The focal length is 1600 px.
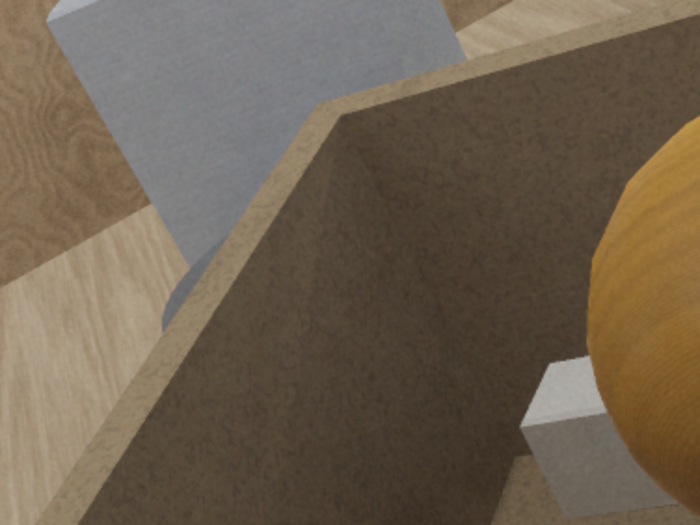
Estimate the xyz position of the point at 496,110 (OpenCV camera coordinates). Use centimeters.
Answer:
(3.6, -3.7, 39.5)

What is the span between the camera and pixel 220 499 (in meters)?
0.335

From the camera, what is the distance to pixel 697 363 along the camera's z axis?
248 millimetres

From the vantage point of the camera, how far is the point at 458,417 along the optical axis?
434mm

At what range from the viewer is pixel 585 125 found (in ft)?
1.276

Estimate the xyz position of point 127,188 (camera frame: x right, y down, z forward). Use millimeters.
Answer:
(-128, -42, 912)

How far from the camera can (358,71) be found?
0.558 metres

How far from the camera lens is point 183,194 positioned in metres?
0.597

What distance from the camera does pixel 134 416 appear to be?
321 mm

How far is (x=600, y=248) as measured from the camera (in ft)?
0.908

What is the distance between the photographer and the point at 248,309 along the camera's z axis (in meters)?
0.357

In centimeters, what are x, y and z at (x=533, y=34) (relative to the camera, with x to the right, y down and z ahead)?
(8.4, -10.4, 73.3)
